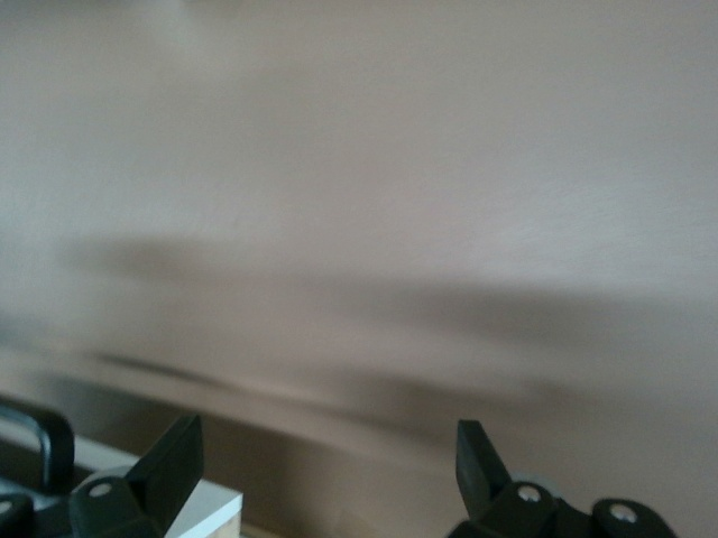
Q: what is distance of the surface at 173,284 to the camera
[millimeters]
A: Roughly 382 millimeters.
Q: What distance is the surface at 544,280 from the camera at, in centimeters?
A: 26.5 centimeters or so.
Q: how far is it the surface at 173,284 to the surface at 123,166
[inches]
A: About 4.9 inches.
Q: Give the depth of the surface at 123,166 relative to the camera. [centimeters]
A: About 40.4 centimeters.
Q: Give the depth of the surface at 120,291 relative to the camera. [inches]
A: Its depth is about 16.0 inches.
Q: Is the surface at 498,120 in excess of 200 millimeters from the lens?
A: yes
